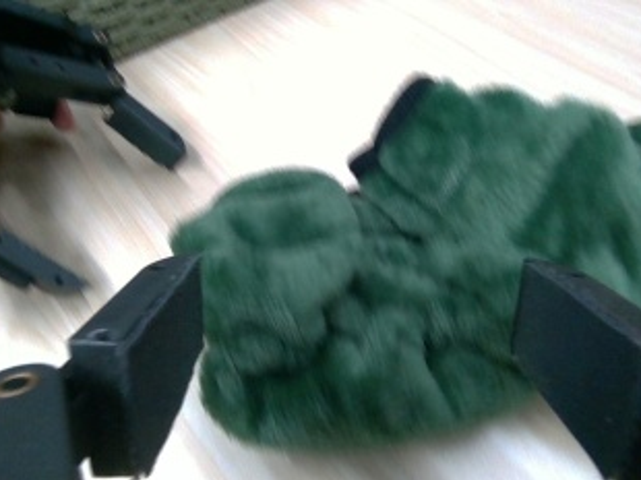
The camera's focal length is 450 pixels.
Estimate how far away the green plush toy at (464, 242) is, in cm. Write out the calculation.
True size ≈ 12.6 cm
Edges: (434, 80), (497, 412)
Size in the image = √((497 − 434)² + (412 − 80)²) = 338 px
Depth = focal length × true size / size in the image = 450 × 12.6 / 338 = 16.8 cm
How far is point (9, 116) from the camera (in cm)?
27.6
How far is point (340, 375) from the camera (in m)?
0.148
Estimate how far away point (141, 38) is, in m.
0.297
